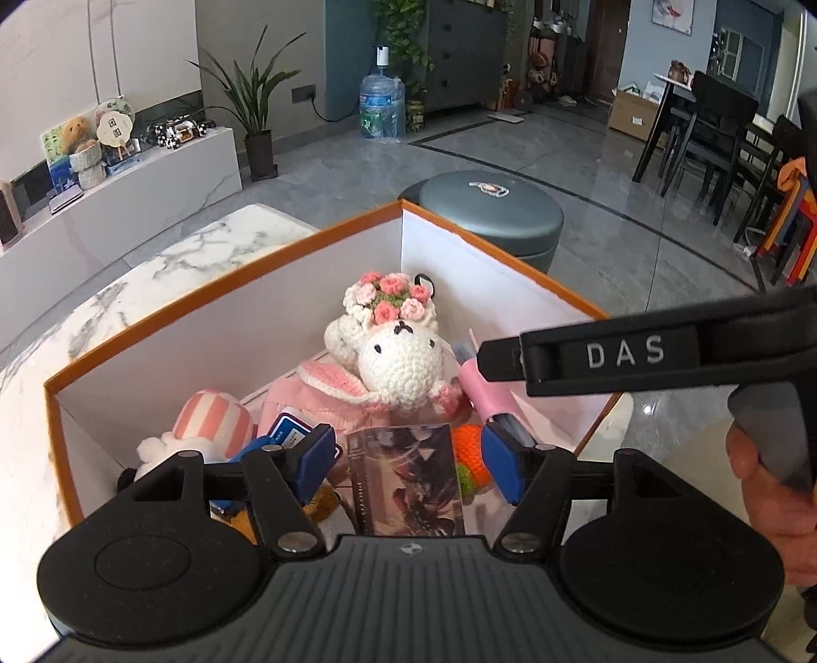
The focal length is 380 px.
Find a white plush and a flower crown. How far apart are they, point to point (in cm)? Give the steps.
White plush: at (154, 450), depth ~ 18.0 cm
Flower crown: at (378, 298), depth ~ 26.4 cm
Offset in the image plane ~ 15.9 cm
Depth offset = 26.4 - 18.0 = 8.4 cm
Total distance = sqrt(offset in the image plane**2 + depth offset**2) = sqrt(15.9**2 + 8.4**2) = 18.0 cm
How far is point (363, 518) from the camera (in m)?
0.176
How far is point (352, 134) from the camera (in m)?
2.081
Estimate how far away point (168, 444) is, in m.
0.184
